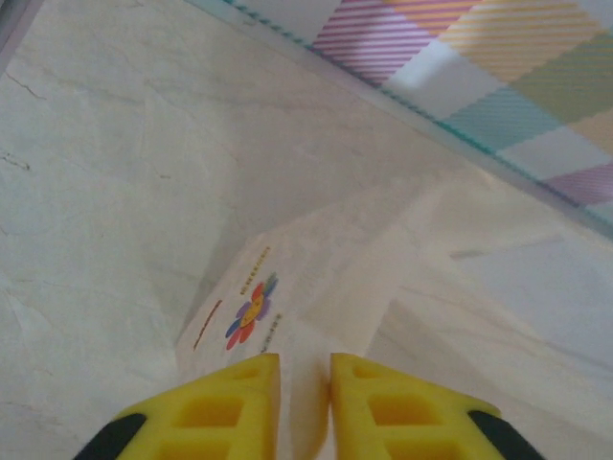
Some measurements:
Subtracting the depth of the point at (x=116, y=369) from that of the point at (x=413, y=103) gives 5.4 inches.
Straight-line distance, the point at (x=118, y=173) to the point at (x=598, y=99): 16.8 inches.
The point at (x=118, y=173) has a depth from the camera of 11.8 inches.
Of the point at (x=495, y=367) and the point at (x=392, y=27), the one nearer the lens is the point at (x=392, y=27).
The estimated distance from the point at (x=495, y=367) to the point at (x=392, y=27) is 14.6 inches.
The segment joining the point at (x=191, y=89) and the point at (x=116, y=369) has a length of 9.4 inches.
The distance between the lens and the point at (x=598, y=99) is 13.4 inches.
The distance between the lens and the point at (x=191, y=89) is 12.9 inches.
